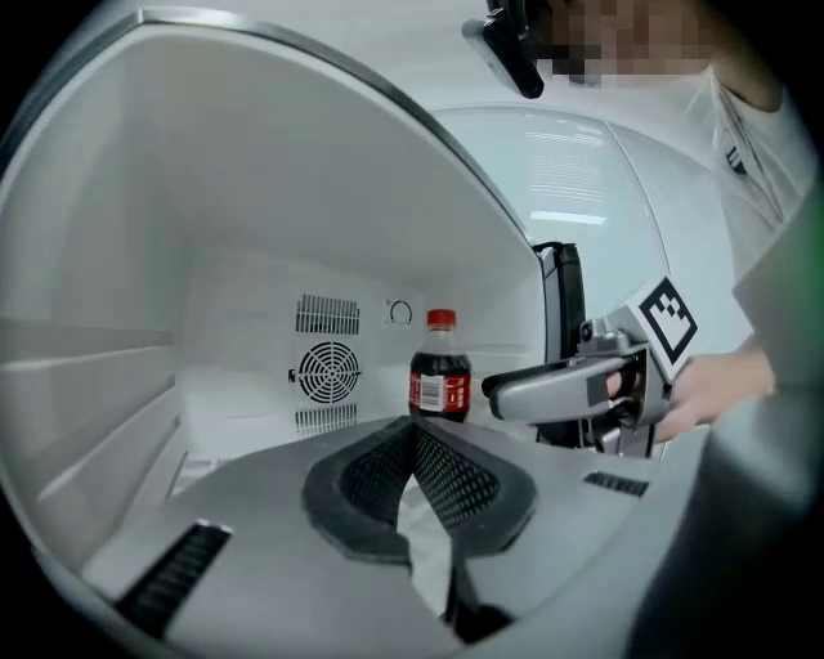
(1) Looking at the picture, what's the actual width of the round fan vent, in mm?
Solution: 82
(2) Which of the round fan vent or the white fridge is the shorter distance from the camera?
Solution: white fridge
(3) what is distance between the bottle @ (x=440, y=375) and the round fan vent @ (x=331, y=372)
Give it in mm.
Solution: 151
